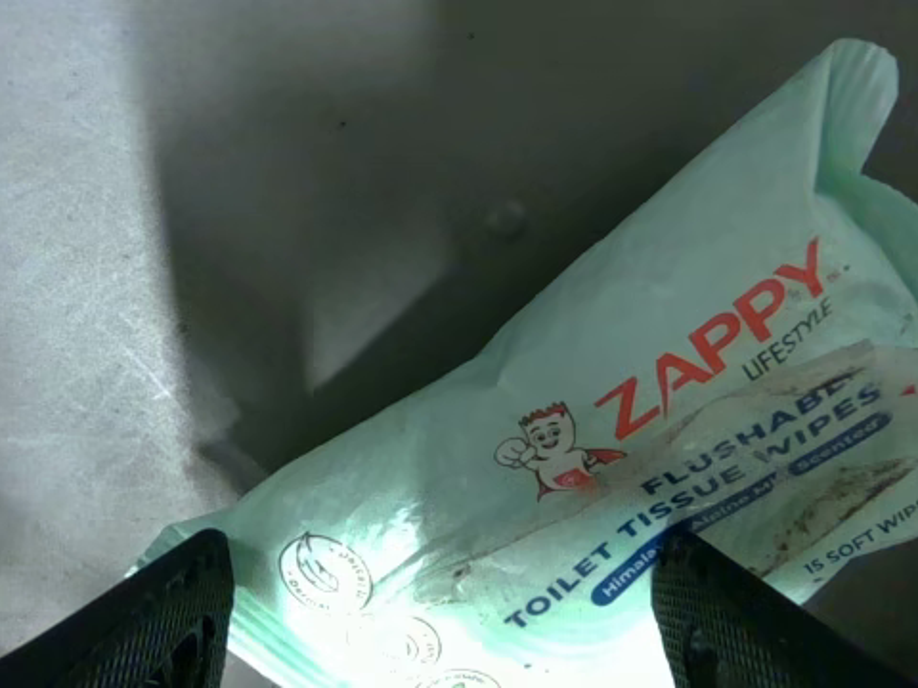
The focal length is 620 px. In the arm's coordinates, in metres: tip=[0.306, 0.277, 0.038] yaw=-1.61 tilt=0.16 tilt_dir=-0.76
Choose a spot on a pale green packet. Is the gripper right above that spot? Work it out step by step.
Pale green packet: pixel (765, 344)
Going straight down, the gripper lands at: (434, 565)
Gap right in the image ≈ 0.044 m
Gap up in the image ≈ 0.037 m
Image right, in the arm's axes = (cos(yaw), sin(yaw)) = (cos(-1.61), sin(-1.61)) = (-0.039, -0.999)
Image up, in the arm's axes = (-sin(yaw), cos(yaw)) = (0.999, -0.039)
Move = gap right × image right + gap up × image up = 0.044 × (-0.039, -0.999) + 0.037 × (0.999, -0.039) = (0.035, -0.045) m
New position = tip + move = (0.306, 0.277) + (0.035, -0.045) = (0.341, 0.232) m
Length of the move = √(0.035² + (-0.045)²) = 0.057 m
Lined up (within 0.02 m)? 0.057 ≥ 0.02, so no
